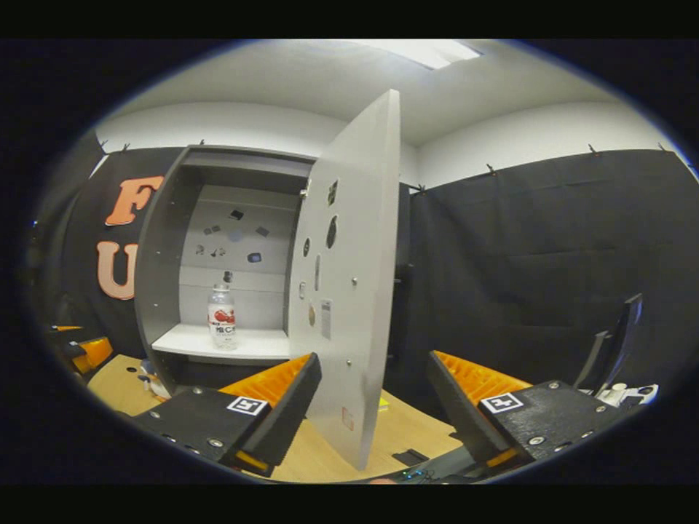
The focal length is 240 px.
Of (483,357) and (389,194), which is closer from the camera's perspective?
(389,194)

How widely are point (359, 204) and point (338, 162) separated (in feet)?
0.526

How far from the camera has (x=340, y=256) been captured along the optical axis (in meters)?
0.234

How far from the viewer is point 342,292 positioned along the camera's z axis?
214mm

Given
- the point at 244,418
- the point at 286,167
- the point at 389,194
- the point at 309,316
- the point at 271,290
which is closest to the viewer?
the point at 244,418

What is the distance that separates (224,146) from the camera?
1.659 ft

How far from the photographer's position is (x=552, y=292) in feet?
2.132

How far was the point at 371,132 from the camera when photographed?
0.749 feet

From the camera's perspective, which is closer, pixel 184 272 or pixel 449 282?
pixel 184 272

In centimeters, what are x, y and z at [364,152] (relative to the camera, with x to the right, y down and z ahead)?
(1.4, -13.8, 23.1)

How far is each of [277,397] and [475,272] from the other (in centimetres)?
107.6

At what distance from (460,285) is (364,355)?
99.6 centimetres

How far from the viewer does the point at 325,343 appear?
0.798 feet

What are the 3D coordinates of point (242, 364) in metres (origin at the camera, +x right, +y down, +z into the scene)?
(-0.425, 0.442, 0.751)

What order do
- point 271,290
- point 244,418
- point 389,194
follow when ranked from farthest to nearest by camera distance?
1. point 271,290
2. point 389,194
3. point 244,418

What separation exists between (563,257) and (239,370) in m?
1.355

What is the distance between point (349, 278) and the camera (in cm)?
20.4

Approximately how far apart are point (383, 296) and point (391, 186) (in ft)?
0.324

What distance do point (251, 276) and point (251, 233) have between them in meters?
0.172

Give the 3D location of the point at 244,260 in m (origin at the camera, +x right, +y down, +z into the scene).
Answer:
(-0.378, -0.006, 0.771)

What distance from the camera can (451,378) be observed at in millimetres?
95

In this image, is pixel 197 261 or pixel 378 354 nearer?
pixel 378 354

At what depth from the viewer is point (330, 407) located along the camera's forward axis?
0.211 metres
